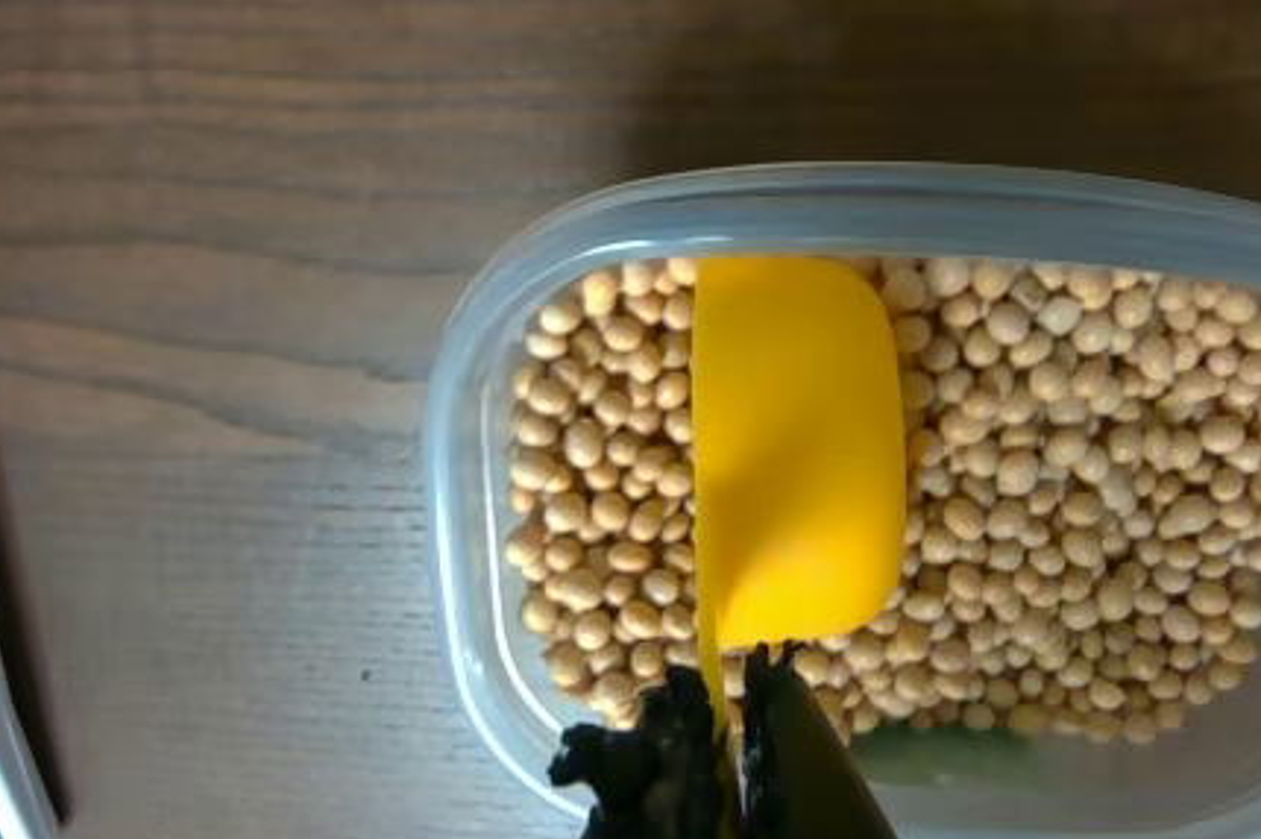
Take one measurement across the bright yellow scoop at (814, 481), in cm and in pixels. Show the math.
Actual size ~ 3.2 cm
Endpoints: (696, 481), (901, 481)
Size in pixels = 901 - 696 = 205 px
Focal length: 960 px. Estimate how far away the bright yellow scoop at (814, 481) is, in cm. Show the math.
Distance from the camera = focal length * actual size / size in pixels = 960 * 3.2 / 205 = 15.0 cm
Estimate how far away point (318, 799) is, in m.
0.277
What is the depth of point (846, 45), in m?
0.194
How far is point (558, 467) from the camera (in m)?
0.164
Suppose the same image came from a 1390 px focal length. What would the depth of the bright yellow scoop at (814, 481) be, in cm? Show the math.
Distance from the camera = focal length * actual size / size in pixels = 1390 * 3.2 / 205 = 21.7 cm
